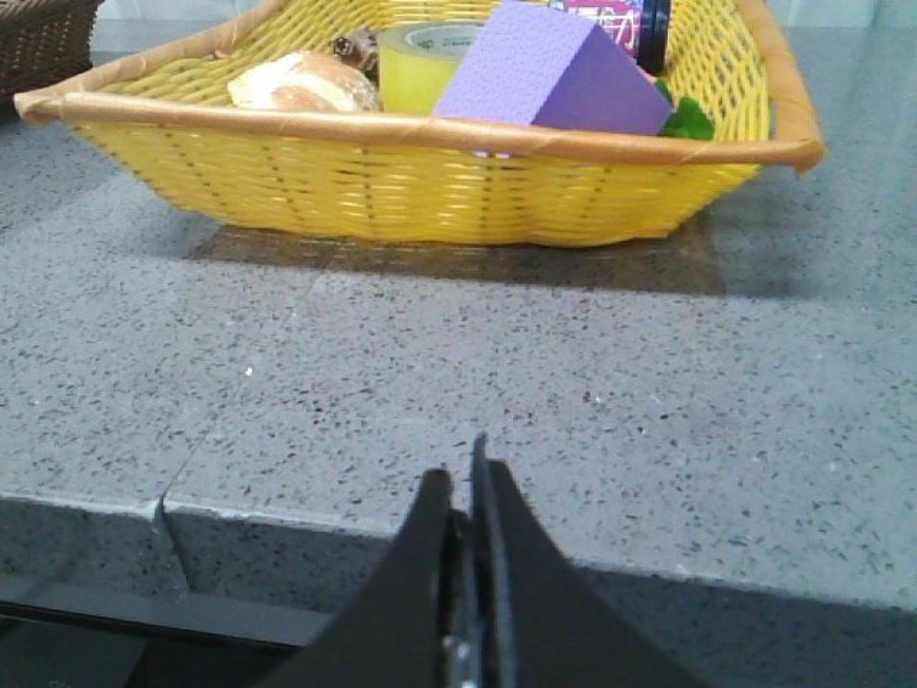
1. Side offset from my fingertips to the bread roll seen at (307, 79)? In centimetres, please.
7 left
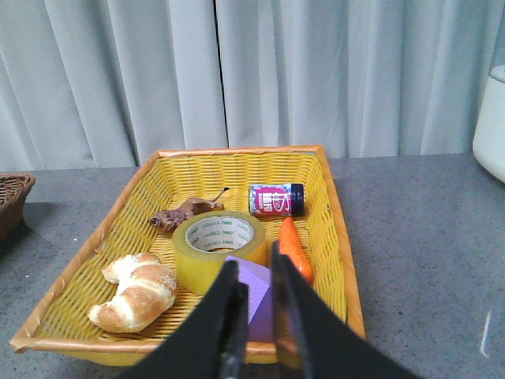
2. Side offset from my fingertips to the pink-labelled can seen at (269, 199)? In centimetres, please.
2 right
